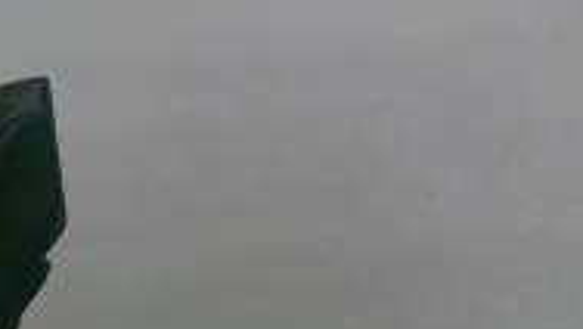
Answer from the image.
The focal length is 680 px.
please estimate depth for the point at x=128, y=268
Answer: approximately 15.0cm
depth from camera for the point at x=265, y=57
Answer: approximately 18.1cm
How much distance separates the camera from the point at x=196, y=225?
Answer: approximately 15.5cm
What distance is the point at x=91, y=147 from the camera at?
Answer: approximately 16.6cm
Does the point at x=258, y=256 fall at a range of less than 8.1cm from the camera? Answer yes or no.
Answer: no
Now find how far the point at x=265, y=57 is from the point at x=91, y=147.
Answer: approximately 5.1cm
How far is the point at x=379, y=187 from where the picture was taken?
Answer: approximately 16.0cm
